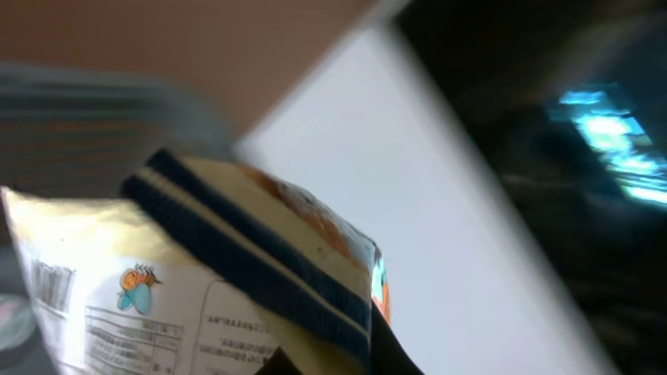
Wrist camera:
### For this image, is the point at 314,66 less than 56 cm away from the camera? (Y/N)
N

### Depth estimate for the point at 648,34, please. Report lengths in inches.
63.3

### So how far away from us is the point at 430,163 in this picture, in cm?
57.2

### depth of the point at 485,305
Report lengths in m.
0.519

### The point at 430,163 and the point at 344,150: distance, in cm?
16.9

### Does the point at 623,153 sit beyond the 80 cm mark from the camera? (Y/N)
Y

